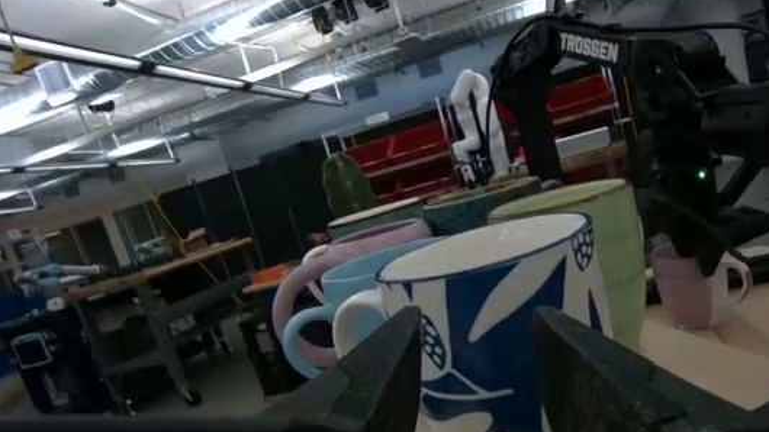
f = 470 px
(1) Which way should the end effector shift to line up with the white-and-blue mug at (512,267), left or right?
Solution: right
(2) How far should the hand move laterally to line up with the lavender mug at (360,244)?
Solution: 7.0 centimetres left
(3) Determine if the blue mug at (347,280) is positioned left of the end effector. Write 1 for yes and 0 for no.
Solution: 1
(4) How much farther forward along the gripper's pointing direction is the blue mug at (347,280) than the fingertips?
Solution: around 13.1 centimetres
(5) How much approach distance remains between the fingertips and the white-and-blue mug at (512,267)?
Solution: around 3.5 centimetres
(6) how far forward along the gripper's axis is the lavender mug at (360,244) relative to the finger tips
Solution: around 22.0 centimetres
